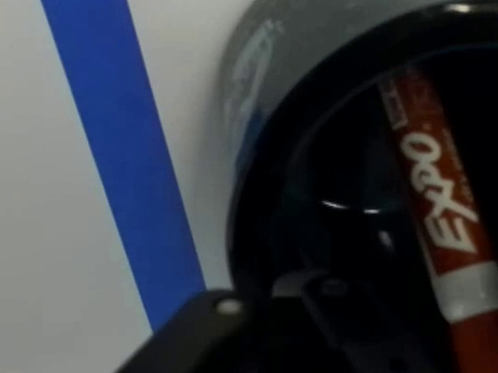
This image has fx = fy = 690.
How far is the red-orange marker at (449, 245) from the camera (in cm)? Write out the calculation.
Actual size ≈ 1.6 cm
Edge pixels: (425, 255), (487, 232)
Size in pixels = sqrt((487 - 425)^2 + (255 - 232)^2) = 66 px
Depth = focal length * actual size / size in pixels = 690 * 1.6 / 66 = 16.7 cm
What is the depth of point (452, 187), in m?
0.17
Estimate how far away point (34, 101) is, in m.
0.21
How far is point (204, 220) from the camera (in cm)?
24.3
